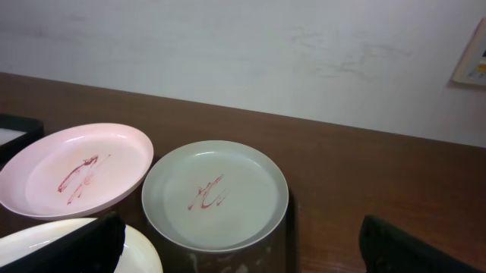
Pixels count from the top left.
[request] From the fingertips, how would one move along the gripper's axes to arrive at the smeared plate near (139, 261) (centimeters)? A rough figure will do. Write numbers in words.
[reply] left by ten centimetres / down by fourteen centimetres / forward by ten centimetres
